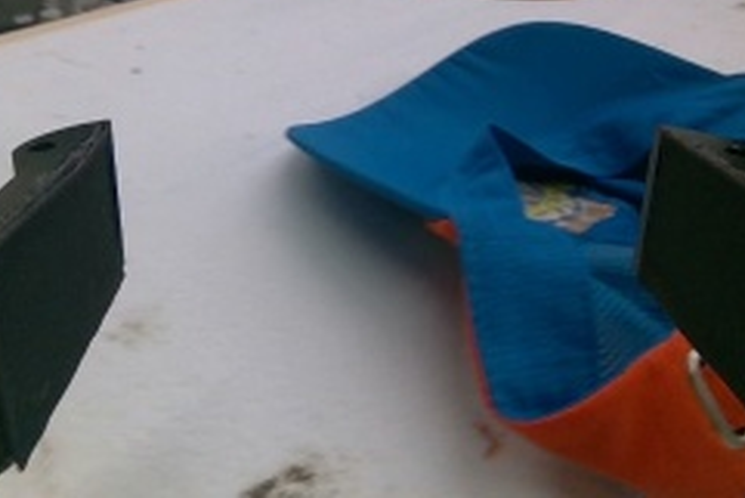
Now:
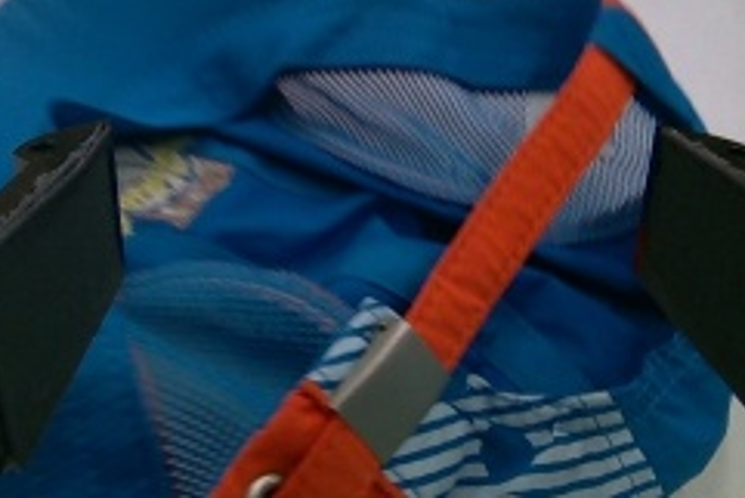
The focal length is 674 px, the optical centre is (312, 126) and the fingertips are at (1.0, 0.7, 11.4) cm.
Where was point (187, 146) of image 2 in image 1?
[570, 190]
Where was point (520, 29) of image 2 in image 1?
out of view
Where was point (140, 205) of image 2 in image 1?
[540, 217]
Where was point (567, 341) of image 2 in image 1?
out of view
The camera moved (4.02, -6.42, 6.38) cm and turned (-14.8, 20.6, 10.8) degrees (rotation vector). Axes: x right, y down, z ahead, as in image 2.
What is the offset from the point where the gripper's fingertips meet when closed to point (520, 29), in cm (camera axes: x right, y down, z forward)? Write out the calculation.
Same point in image 1: out of view, so can't triangulate
Estimated depth ≈ 20.4 cm
Right of the camera = (x - centre x) × depth / focal length = (520 - 312) × 20.4 / 674 = 6.3 cm
Down from the camera = (y - centre y) × depth / focal length = (29 - 126) × 20.4 / 674 = -2.9 cm
From the fingertips = (right, down, depth) - fingertips = (6.3, -2.9, 20.4) - (1.0, 0.7, 11.4) = (5.3, -3.6, 9.0) cm
Between the fingers? no
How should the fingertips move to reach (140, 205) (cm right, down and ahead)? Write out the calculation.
Same point in image 1: (540, 217)
Lens distortion: small
Corrected for the turn = (540, 217) rotated by (14.8, -20.6, -10.8) degrees = (286, 21)
Shift in y = 21 - 205 = -184 px
Pixels from centre = 21 - 126 = -105 px
Depth = (focal length × move down - pixels from centre × move ahead) / shift = (674 × (-6.42) - (-105) × 6.38) / (-184) = (-4327.08 - (-669.9)) / (-184) = -3657.18 / (-184) = 19.9 cm
Right of the camera = (x - centre x) × depth / focal length = (140 - 312) × 19.9 / 674 = -5.1 cm
Down from the camera = (y - centre y) × depth / focal length = (205 - 126) × 19.9 / 674 = 2.3 cm
From the fingertips = (right, down, depth) - fingertips = (-5.1, 2.3, 19.9) - (1.0, 0.7, 11.4) = (-6.1, 1.6, 8.5) cm
Between the fingers? no
